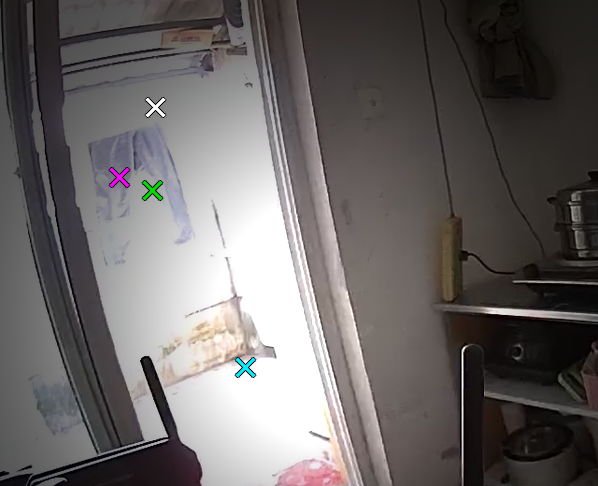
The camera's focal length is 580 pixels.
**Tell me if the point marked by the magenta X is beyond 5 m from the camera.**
no

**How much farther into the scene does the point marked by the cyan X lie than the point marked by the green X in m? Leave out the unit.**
0.47

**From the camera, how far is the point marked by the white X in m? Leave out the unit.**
3.25

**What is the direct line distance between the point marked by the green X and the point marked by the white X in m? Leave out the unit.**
0.53

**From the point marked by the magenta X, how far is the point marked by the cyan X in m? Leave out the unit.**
1.41

